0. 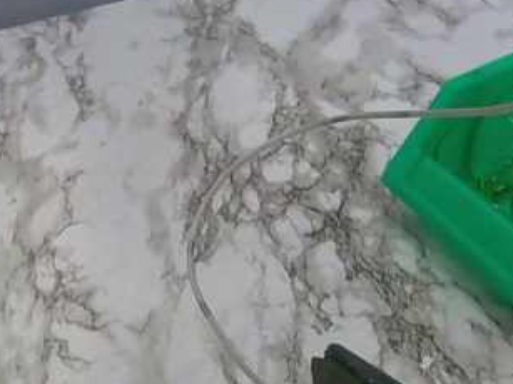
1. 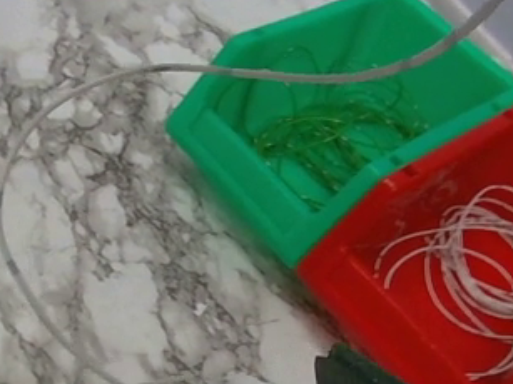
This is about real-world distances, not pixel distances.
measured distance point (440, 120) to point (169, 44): 0.20 metres
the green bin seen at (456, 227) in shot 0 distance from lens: 0.37 metres
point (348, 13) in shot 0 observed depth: 0.61 metres
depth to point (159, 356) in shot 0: 0.36 metres
